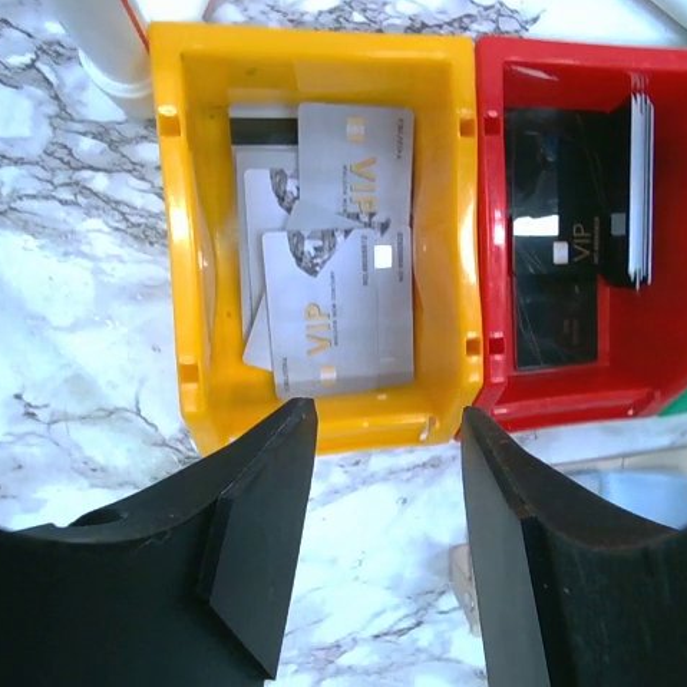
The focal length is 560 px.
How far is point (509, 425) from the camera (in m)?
0.292
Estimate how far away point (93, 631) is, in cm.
5.3
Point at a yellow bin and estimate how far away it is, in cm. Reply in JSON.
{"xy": [210, 69], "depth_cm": 20.7}
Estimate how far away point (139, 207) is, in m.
0.268
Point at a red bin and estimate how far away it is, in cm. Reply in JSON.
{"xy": [659, 332], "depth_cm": 29.3}
